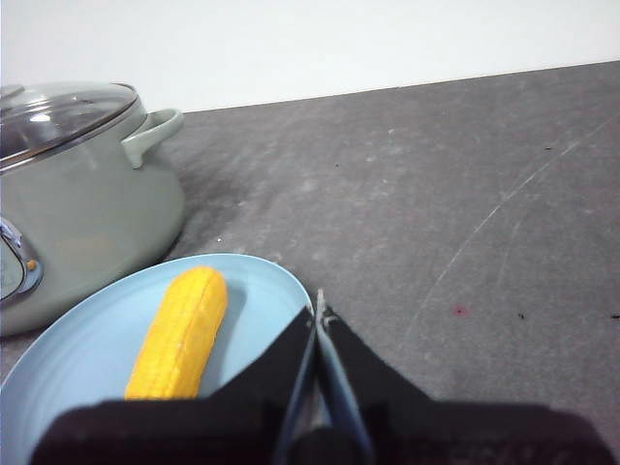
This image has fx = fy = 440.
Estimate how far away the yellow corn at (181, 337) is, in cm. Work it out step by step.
Real span ≈ 4.1 cm
Endpoints: (150, 327), (211, 348)
Span in pixels = √((211 − 150)² + (348 − 327)²) = 65 px
Distance from the camera = focal length × real span / span in pixels = 440 × 4.1 / 65 = 27.8 cm
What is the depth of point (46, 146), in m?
0.299
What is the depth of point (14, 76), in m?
0.887
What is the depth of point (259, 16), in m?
0.729
